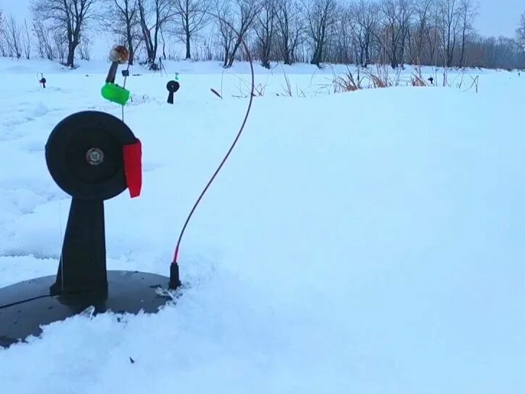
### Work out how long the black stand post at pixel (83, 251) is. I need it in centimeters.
8.8 cm.

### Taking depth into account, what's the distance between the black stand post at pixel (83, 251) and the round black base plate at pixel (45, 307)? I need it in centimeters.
6.3 cm.

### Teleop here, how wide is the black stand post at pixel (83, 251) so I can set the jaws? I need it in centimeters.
4.0 cm.

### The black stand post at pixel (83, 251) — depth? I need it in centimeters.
64.4 cm.

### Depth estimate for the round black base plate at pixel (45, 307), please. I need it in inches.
24.1 in.

